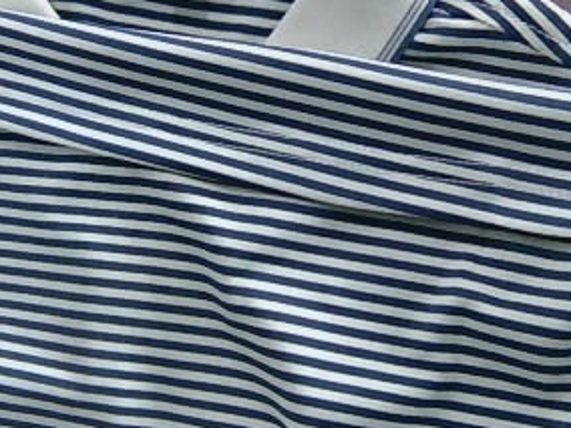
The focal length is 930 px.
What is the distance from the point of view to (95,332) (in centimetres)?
32.8

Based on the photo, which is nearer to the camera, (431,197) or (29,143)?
(431,197)

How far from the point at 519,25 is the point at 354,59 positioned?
5.4 centimetres

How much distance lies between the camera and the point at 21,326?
1.103ft

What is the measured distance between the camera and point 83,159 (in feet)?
1.09

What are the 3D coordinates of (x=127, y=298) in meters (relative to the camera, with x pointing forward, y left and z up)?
(0.328, 0.055, -0.030)

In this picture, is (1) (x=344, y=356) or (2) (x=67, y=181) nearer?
(1) (x=344, y=356)

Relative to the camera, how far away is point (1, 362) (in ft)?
1.10

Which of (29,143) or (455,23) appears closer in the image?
(455,23)

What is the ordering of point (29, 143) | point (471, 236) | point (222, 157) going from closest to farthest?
point (471, 236) < point (222, 157) < point (29, 143)

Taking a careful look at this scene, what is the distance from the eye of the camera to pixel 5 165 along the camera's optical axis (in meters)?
0.34

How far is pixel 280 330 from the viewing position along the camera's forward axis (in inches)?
12.10

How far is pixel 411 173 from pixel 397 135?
0.01m

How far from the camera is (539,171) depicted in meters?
0.29

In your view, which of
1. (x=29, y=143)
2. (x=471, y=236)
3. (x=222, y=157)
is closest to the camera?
(x=471, y=236)

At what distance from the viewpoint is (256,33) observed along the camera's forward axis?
327mm

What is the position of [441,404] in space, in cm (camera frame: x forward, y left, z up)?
(29.8, -5.1, -6.2)

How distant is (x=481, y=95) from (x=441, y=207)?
38mm

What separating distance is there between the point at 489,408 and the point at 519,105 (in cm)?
9.8

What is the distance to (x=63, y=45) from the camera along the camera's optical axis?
0.33 meters

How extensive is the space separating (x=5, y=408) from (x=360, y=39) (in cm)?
18.0

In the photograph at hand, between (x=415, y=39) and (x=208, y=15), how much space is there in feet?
0.25

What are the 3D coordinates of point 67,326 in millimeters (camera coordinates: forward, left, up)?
(331, 77, -40)
